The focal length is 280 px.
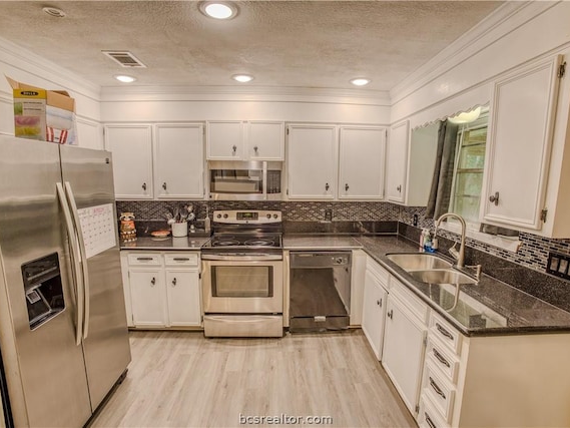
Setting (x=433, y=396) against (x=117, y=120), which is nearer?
(x=433, y=396)

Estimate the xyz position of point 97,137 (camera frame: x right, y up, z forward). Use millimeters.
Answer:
(-1929, 785, 2904)

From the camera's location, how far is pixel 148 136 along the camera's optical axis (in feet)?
9.62

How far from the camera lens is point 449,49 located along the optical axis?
6.36ft

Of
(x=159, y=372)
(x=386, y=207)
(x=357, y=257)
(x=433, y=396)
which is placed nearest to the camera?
(x=433, y=396)

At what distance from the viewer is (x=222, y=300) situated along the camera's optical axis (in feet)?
9.00

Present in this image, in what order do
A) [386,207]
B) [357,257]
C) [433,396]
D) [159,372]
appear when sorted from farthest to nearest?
[386,207] → [357,257] → [159,372] → [433,396]

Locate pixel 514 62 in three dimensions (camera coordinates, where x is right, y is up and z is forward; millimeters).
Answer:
(1172, 773, 1436)

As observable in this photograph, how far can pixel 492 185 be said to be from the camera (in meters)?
1.55

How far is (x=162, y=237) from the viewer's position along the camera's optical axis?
10.1 ft

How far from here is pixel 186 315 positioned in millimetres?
2813

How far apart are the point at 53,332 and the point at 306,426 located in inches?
62.5

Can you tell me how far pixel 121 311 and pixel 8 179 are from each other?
1247 millimetres

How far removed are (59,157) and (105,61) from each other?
1.21 m

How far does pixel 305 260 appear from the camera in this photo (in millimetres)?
2748

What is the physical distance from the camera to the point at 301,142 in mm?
2962

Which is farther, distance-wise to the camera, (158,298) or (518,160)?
(158,298)

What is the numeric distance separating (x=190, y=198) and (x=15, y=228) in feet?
5.82

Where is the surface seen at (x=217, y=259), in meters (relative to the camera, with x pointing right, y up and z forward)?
(-0.64, -0.43, 2.69)

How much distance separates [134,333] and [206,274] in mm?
1030

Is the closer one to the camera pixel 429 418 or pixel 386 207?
pixel 429 418

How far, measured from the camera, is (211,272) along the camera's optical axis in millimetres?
2718

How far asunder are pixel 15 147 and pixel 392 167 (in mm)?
2867
